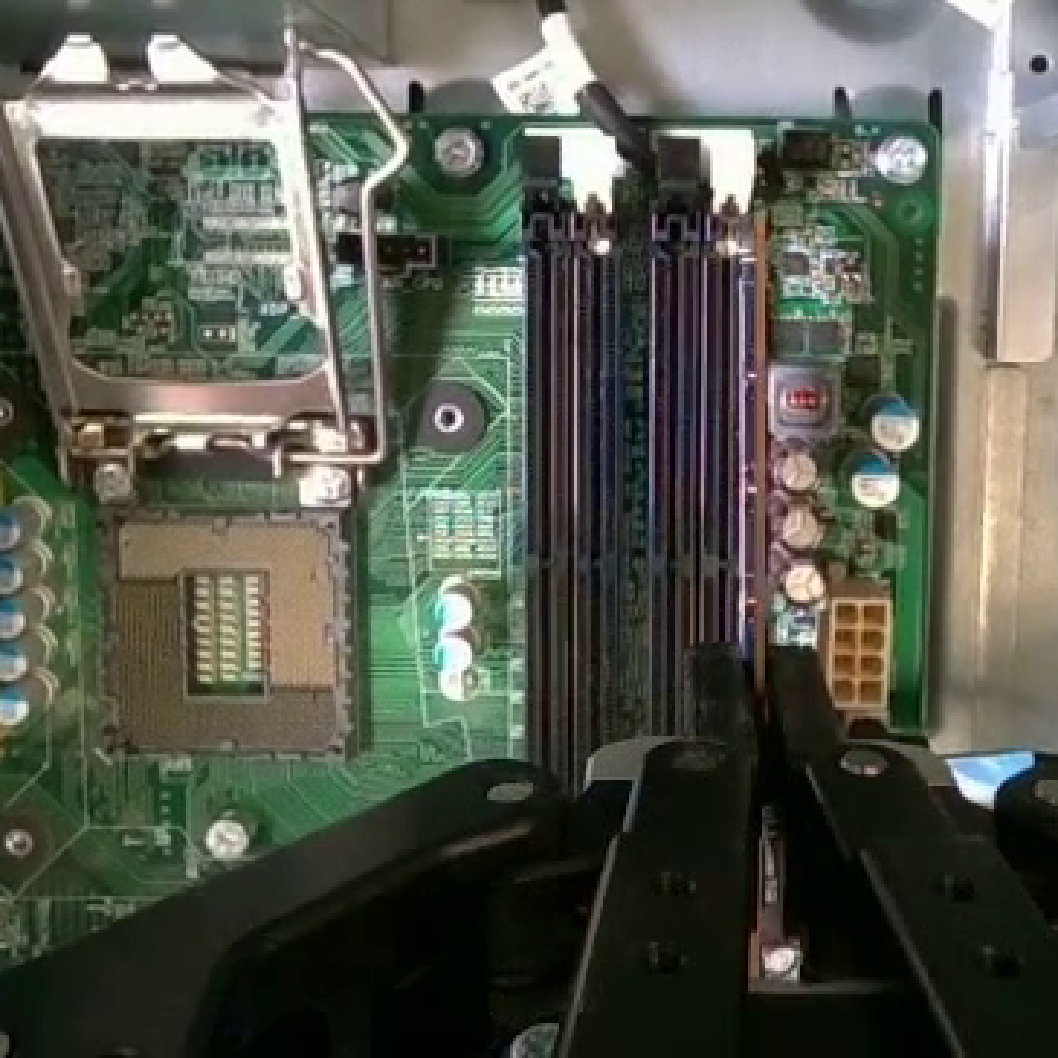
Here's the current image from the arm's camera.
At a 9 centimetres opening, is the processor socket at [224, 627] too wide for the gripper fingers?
no
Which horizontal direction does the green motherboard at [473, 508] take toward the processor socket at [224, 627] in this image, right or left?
left
